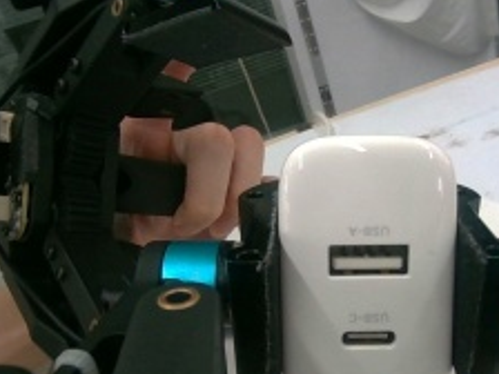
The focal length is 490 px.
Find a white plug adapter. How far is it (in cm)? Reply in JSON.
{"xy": [366, 203], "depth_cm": 9.3}
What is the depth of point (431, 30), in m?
1.705
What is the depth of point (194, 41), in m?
0.120
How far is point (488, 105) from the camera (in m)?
0.501
